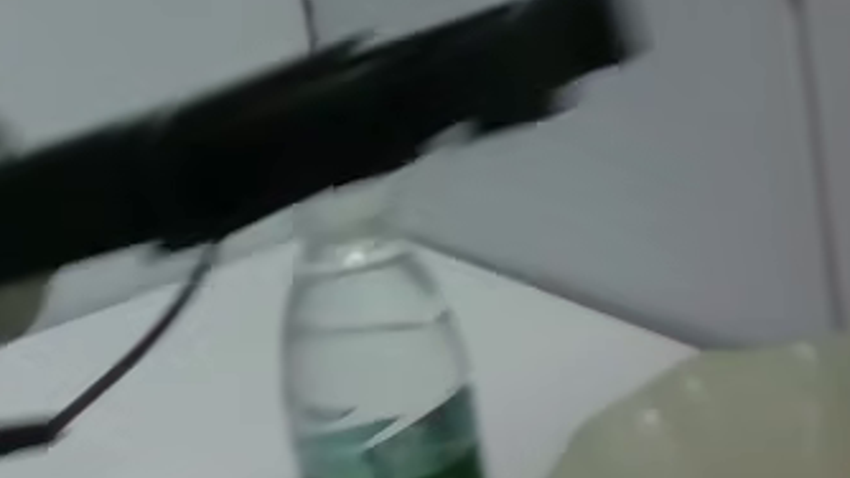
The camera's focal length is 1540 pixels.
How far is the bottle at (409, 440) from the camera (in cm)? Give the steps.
Actual size ≈ 5.6 cm
Edge pixels: (298, 460), (476, 429)
Size in pixels = √((476 - 298)² + (460 - 429)²) = 181 px
Depth = focal length · actual size / size in pixels = 1540 · 5.6 / 181 = 47.6 cm
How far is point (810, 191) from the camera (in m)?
0.62
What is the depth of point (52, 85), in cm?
90.4
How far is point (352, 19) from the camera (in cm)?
92.4
